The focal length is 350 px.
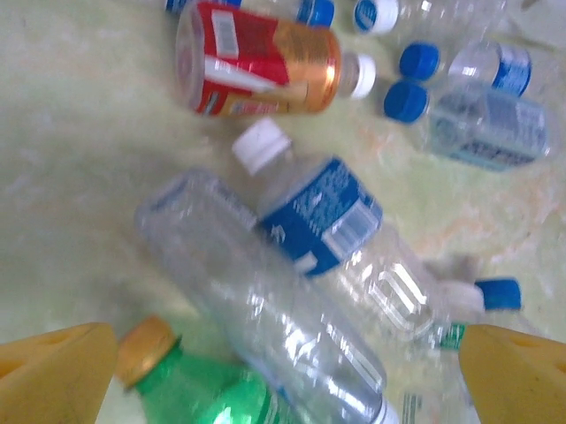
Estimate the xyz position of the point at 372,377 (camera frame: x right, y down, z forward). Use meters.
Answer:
(0.048, 0.089, 0.185)

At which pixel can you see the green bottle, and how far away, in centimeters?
[195, 384], 15.2 centimeters

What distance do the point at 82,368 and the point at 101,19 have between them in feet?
0.730

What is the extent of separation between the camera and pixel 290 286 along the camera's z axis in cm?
18.1

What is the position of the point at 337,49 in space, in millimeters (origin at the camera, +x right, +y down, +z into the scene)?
(34, -101, 216)

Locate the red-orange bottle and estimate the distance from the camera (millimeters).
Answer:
(256,60), 191 millimeters

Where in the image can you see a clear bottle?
(265, 300)

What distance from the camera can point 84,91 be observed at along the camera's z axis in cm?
20.5

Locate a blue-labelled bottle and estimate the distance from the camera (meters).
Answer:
[327,216], 0.182 meters

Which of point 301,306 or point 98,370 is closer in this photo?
point 98,370

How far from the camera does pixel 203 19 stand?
18.1cm

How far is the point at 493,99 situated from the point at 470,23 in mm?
86

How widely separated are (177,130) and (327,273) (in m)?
0.130

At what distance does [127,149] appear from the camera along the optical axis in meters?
0.208

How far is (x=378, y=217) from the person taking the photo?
0.633ft

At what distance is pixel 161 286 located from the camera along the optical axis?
19.8 centimetres

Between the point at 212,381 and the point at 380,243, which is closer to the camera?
the point at 212,381

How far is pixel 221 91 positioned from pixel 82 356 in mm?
151

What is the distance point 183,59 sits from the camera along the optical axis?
21.1 cm

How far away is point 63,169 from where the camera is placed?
191mm

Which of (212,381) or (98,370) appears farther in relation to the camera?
(212,381)
